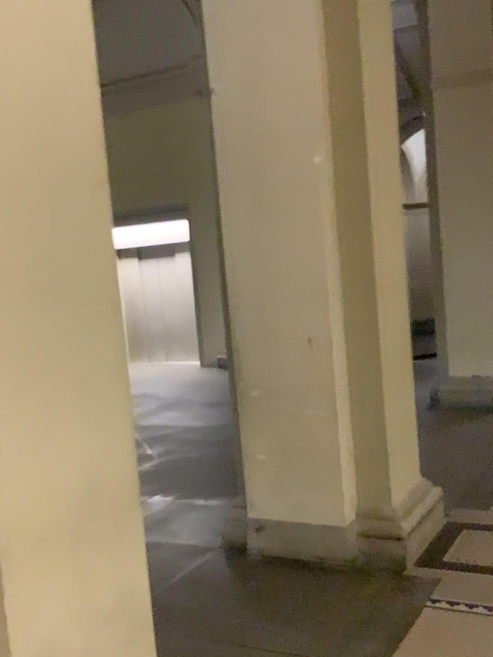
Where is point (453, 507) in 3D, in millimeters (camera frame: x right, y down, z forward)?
(1213, 1048, 4733)

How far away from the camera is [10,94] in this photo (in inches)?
72.5

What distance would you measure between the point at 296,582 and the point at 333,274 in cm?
152

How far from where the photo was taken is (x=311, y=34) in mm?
3873

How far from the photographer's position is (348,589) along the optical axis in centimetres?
379

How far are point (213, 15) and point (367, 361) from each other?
191 centimetres

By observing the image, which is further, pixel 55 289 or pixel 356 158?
pixel 356 158

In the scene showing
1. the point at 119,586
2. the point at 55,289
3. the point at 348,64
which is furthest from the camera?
the point at 348,64

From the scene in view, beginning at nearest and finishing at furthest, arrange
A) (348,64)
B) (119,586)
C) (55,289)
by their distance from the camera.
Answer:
(55,289), (119,586), (348,64)

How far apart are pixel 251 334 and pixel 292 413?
454mm

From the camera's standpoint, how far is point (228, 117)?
4.08 meters

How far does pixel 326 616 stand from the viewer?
3.52 metres

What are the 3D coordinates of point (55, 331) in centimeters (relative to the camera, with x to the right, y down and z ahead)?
(-46, 1, 195)

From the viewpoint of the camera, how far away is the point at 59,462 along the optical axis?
1935 mm

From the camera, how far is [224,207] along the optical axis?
4154 mm

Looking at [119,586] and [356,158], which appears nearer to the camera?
[119,586]

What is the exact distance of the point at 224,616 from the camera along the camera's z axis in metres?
3.60

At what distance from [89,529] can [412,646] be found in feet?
5.54

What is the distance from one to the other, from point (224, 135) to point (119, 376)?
2251mm

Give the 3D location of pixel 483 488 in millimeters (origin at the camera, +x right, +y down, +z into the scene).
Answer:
(1448, 979, 4944)

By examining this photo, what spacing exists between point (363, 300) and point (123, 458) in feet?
7.55

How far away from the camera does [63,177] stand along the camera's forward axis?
1.99m
